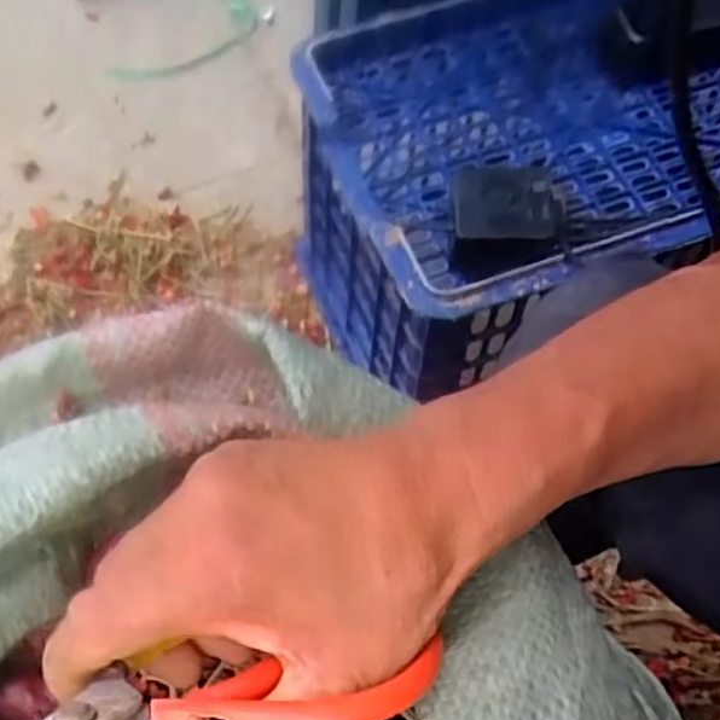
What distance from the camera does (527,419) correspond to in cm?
27.4

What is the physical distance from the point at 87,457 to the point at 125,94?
95.1 cm

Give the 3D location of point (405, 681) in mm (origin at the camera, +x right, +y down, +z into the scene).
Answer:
(13, 96, 220)

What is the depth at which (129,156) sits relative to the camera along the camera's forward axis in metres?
1.071

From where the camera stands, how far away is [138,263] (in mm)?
939

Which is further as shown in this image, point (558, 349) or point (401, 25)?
point (401, 25)

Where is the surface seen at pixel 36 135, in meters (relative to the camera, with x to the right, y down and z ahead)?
(-0.413, -0.273, 1.024)

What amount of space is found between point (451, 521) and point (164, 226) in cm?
81.8

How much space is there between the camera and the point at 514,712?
0.235 m

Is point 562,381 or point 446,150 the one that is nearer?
point 562,381

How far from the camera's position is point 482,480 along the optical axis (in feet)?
0.828

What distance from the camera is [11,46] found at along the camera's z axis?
45.15 inches

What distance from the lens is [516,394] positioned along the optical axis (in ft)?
0.936

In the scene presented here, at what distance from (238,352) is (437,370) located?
43.8 cm

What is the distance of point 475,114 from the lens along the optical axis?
801 mm

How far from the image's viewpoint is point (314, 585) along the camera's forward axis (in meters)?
0.218

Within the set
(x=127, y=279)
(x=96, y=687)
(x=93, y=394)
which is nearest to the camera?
(x=96, y=687)

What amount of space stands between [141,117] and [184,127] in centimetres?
6.2

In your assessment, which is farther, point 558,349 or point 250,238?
point 250,238

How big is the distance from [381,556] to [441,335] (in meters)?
0.483

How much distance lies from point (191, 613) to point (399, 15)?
73.0 cm

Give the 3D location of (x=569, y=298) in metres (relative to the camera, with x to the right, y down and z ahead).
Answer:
(0.102, -0.025, 0.406)

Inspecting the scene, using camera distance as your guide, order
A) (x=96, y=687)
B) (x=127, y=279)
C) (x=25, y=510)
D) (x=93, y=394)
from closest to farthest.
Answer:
(x=96, y=687), (x=25, y=510), (x=93, y=394), (x=127, y=279)
